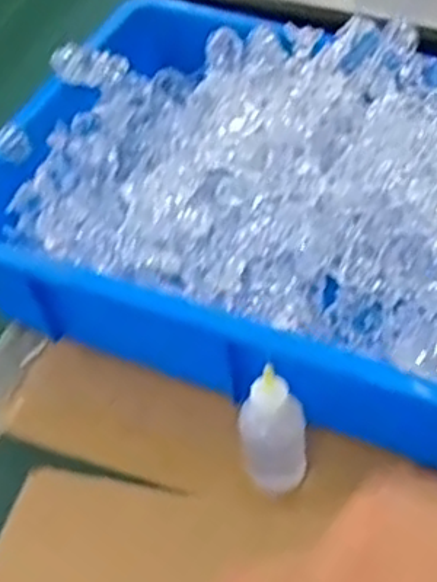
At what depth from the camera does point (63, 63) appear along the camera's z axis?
601 mm

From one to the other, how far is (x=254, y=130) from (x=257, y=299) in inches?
4.29

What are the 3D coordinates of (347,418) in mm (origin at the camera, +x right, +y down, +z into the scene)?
(74, 73, 468)

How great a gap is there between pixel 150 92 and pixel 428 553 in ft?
1.400

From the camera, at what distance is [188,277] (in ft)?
1.777

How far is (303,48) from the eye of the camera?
574mm

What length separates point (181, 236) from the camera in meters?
0.545

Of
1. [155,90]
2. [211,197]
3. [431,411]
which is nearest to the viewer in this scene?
[431,411]

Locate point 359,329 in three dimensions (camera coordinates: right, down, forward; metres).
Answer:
(0.088, 0.024, 0.517)

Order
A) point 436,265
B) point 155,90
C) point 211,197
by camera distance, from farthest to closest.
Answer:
1. point 155,90
2. point 211,197
3. point 436,265

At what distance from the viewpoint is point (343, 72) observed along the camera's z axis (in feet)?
1.844

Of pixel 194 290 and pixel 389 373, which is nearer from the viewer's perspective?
pixel 389 373

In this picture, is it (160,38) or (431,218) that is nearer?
(431,218)

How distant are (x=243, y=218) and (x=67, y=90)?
0.161m

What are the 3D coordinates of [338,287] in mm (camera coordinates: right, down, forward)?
(77, -2, 529)

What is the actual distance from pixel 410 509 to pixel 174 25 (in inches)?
18.66

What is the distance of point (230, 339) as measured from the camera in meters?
0.448

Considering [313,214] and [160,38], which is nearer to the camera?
[313,214]

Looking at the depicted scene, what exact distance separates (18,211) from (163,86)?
157 mm

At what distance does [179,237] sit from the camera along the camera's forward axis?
54.4cm

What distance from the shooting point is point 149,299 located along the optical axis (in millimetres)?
471

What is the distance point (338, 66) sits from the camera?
22.07 inches

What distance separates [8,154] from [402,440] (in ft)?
1.015
